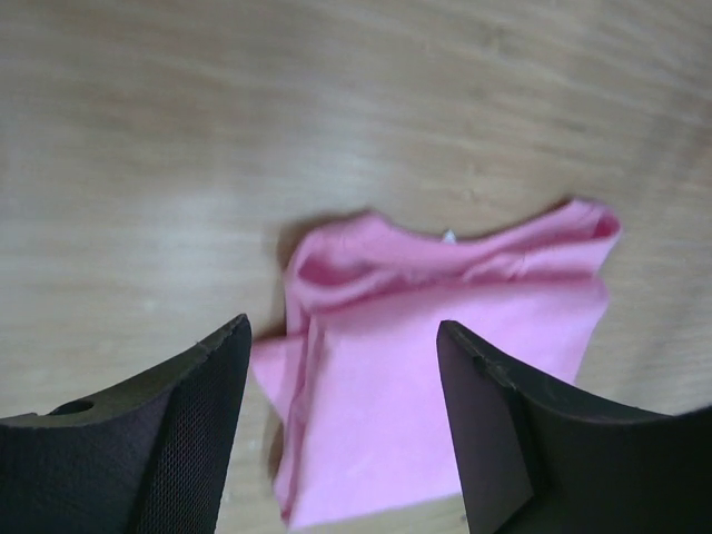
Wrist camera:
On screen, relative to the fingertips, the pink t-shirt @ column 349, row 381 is lower.
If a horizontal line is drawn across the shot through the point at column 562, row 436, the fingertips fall above it.
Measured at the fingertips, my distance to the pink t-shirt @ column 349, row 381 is 10 cm.
